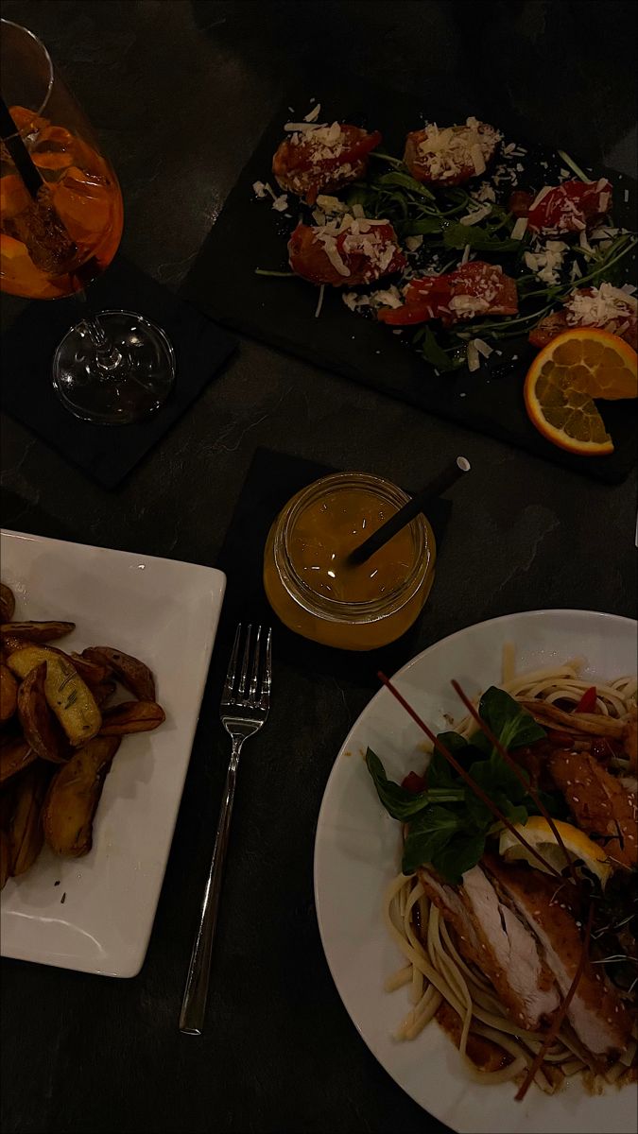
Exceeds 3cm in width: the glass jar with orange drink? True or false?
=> True.
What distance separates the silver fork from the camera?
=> In this image, the depth of the silver fork is roughly 51.7cm.
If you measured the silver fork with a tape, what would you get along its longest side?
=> The actual length of the silver fork is close to 20.1cm.
